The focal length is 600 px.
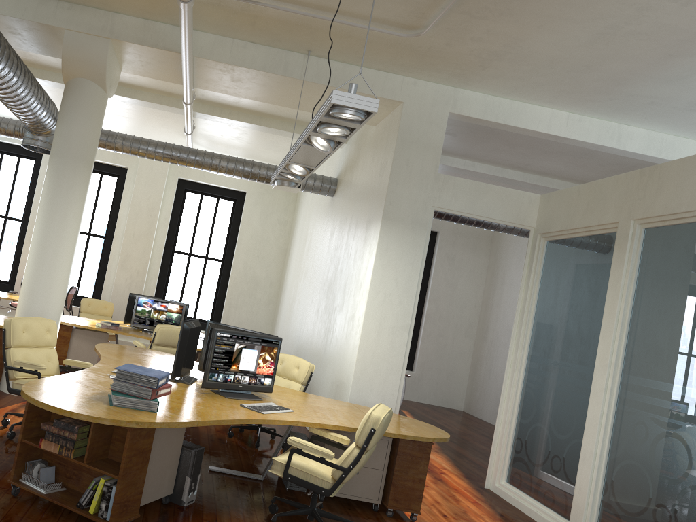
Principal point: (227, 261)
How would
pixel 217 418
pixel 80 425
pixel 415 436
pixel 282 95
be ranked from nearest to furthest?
pixel 80 425 → pixel 217 418 → pixel 415 436 → pixel 282 95

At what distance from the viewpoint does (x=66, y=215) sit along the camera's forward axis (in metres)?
6.95

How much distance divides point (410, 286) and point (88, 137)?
408 cm

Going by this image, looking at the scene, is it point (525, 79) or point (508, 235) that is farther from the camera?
point (508, 235)

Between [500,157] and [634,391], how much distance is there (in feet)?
16.3

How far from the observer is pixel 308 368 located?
6.87m

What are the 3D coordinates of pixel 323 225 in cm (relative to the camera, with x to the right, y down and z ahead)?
(161, -59, 1015)

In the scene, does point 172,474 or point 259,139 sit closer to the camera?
point 172,474

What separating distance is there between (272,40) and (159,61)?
140 cm

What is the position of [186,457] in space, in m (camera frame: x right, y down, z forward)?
(-0.30, 1.45, 4.45)

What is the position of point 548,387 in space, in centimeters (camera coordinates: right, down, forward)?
(332, 130, 624)

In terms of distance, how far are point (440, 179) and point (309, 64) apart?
1.99m

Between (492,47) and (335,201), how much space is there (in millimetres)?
3966

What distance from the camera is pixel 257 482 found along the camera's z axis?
5.36 metres

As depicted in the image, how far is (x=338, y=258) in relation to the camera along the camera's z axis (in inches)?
339

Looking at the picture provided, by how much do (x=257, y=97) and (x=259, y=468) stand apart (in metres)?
4.55

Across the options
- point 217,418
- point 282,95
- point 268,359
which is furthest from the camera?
point 282,95

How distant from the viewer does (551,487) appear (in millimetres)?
5879

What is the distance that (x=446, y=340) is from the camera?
13.9m

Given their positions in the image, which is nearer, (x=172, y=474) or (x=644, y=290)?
(x=172, y=474)

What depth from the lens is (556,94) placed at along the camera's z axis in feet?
21.7

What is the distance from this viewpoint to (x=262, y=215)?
13750 millimetres

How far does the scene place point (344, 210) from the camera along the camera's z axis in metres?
8.82
